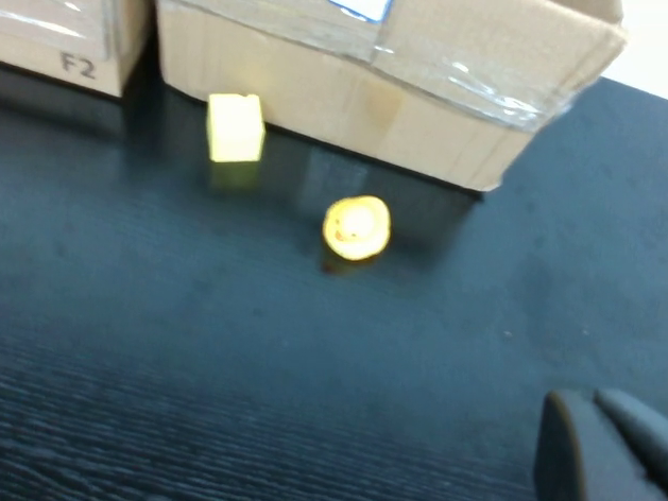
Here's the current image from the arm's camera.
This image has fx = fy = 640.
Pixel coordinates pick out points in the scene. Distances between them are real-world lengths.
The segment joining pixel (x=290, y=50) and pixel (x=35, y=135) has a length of 19.4 cm.
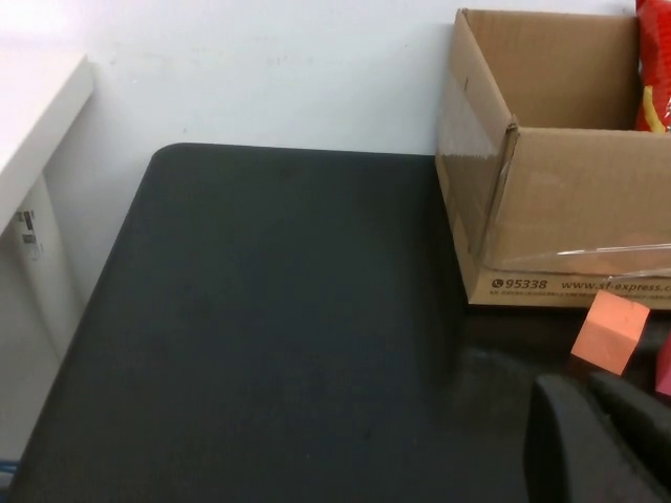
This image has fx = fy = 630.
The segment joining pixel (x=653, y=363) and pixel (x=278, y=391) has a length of 25.9 cm.
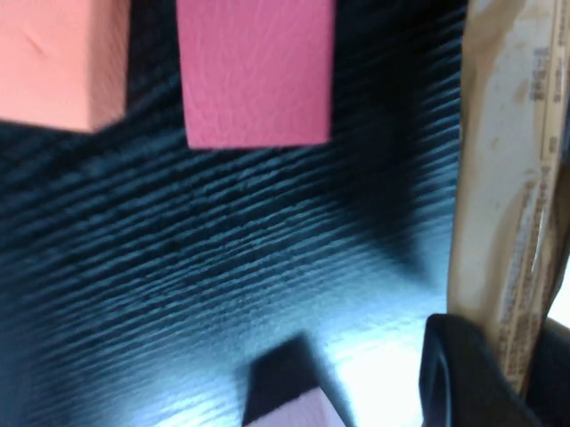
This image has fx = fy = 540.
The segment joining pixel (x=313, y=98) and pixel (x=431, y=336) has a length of 6.1 cm.
